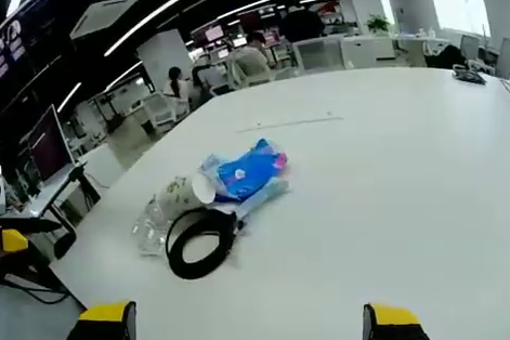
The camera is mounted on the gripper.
Does the paper cup at (186,193) measure less than 0.9 inches from side to side?
No

Report the depth value at the paper cup at (186,193).
13.0 inches

